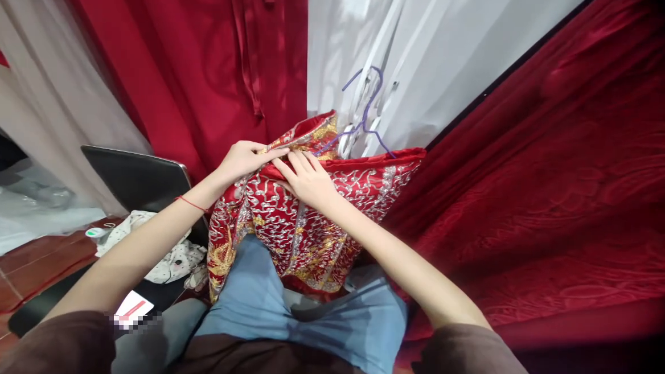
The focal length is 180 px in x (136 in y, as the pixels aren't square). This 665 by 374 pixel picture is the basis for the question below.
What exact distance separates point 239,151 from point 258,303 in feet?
1.567

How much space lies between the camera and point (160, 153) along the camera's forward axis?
386 mm

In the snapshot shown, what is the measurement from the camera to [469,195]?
0.376 metres

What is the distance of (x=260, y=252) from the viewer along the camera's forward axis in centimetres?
53.1

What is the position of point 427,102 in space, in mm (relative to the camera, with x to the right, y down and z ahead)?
(244, -306, 572)

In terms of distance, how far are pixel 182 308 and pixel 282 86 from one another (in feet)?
2.495

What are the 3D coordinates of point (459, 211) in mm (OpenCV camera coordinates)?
(224, 61, 394)

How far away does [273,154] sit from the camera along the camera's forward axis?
289 mm

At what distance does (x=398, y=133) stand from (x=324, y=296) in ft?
3.380

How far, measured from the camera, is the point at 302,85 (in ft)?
1.605

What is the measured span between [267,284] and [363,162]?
0.496 meters

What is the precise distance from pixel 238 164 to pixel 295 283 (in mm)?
954

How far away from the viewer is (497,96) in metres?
0.425

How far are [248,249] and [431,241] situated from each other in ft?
1.562

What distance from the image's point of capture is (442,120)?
0.597m

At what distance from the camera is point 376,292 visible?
502 mm

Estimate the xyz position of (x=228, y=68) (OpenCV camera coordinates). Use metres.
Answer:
(-0.208, -0.314, 0.329)

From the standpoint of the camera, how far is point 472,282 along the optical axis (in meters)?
0.345
